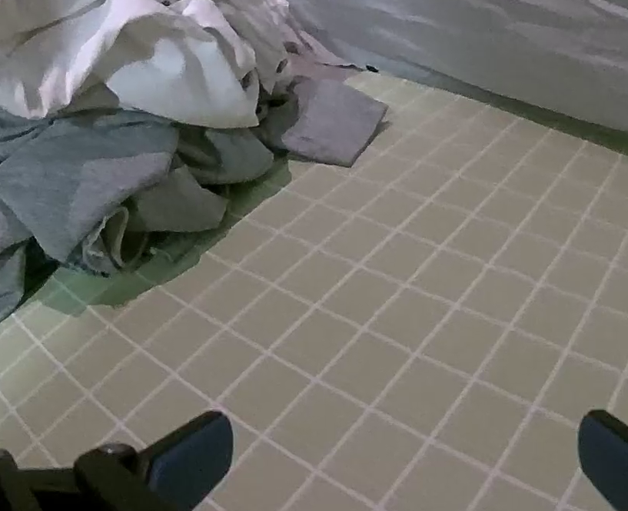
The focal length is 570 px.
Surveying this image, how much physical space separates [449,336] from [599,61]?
0.30m

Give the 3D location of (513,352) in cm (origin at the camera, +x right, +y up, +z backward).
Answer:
(12.0, -5.9, -32.8)

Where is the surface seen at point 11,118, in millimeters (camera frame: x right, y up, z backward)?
(-235, 104, -388)

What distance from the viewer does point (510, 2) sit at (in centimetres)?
47.8

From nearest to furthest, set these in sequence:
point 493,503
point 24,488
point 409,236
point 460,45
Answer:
1. point 24,488
2. point 493,503
3. point 409,236
4. point 460,45

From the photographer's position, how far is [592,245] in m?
0.39

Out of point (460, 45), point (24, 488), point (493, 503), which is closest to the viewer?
point (24, 488)

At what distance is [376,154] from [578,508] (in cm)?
37.0

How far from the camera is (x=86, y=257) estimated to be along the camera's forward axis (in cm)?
40.2

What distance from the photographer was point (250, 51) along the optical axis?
468 millimetres

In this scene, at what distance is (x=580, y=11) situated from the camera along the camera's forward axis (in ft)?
1.41

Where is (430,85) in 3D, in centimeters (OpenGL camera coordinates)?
(13.0, 19.7, -63.2)

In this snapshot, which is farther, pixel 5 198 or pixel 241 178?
pixel 241 178

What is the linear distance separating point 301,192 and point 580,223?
23.4cm

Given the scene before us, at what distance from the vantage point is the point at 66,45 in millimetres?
384

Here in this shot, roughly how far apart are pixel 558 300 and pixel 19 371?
0.38m

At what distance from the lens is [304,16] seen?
709 millimetres

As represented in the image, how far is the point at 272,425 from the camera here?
312 mm

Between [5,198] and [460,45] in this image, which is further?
[460,45]

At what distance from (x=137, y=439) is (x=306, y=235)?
8.04 inches

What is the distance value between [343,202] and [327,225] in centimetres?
3.4

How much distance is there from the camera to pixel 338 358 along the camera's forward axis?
1.132 ft
